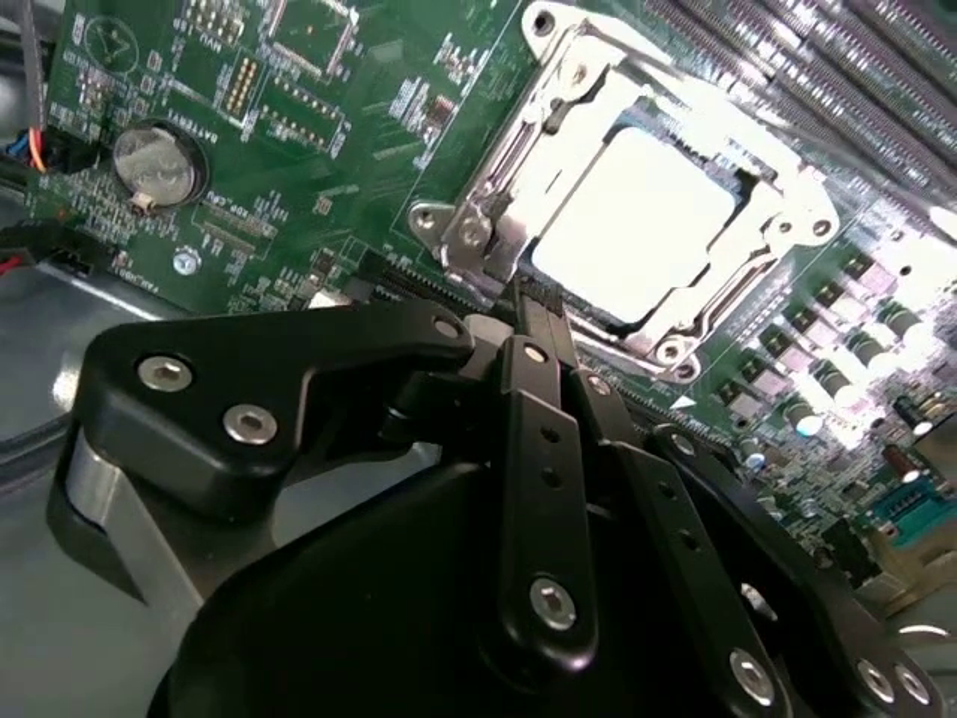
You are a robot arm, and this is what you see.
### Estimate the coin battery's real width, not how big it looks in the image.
0.9 inches

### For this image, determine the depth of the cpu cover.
6.3 inches

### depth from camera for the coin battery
5.9 inches

